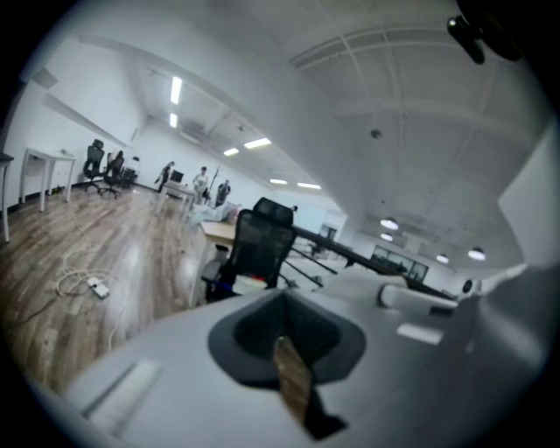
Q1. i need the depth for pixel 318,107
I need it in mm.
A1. 1873 millimeters.

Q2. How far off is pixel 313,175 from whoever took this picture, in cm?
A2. Somewhere near 271 centimeters.

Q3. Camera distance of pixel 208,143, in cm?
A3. The depth is 461 centimeters.

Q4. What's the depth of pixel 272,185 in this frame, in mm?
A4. Pixel 272,185 sits about 5937 millimeters away.

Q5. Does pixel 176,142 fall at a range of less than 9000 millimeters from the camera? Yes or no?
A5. Yes.

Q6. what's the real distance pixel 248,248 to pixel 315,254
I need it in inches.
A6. Around 146 inches, point to point.

